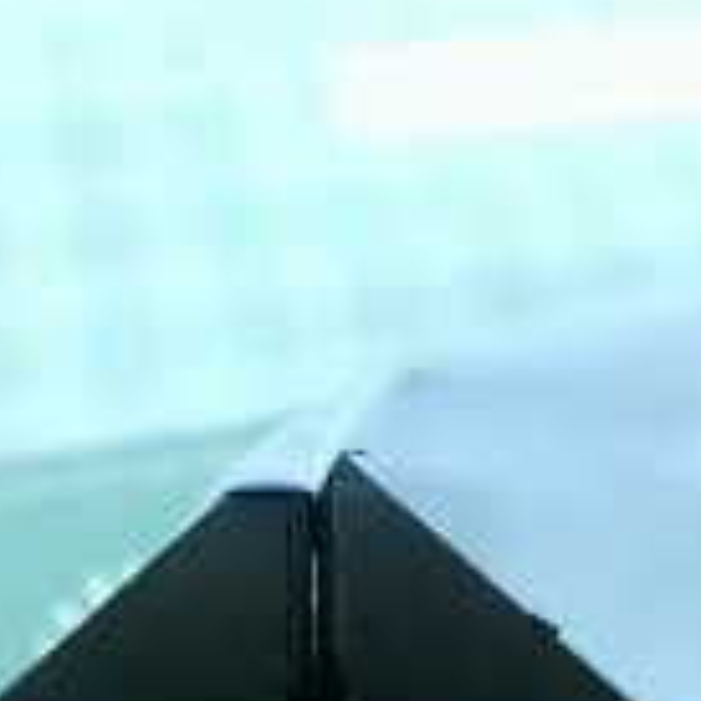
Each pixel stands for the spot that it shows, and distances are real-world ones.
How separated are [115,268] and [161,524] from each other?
0.512ft

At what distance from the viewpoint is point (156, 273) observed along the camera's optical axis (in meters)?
0.703

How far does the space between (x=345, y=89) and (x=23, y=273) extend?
0.245 metres

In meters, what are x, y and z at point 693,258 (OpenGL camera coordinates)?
(0.216, 0.058, -0.778)

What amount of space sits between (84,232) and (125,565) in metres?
0.201

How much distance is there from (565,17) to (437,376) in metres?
0.309

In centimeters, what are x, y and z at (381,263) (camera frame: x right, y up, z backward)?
(1.8, 5.2, -73.4)

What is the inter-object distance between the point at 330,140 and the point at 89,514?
0.938ft

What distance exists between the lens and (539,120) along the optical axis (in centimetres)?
81.0

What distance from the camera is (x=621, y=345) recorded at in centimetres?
73.7

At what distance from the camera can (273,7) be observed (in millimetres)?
818

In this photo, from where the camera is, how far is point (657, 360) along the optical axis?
2.411ft

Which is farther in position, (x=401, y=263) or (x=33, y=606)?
(x=401, y=263)

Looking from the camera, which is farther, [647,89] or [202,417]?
[647,89]

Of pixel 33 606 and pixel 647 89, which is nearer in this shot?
pixel 33 606

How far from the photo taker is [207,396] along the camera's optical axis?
2.205ft

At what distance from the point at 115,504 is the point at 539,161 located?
0.354m

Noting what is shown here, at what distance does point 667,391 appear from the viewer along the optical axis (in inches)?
28.54

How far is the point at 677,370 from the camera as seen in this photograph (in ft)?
2.410

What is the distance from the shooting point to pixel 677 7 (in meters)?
0.882

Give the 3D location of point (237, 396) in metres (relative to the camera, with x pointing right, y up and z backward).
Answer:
(-0.062, -0.025, -0.676)
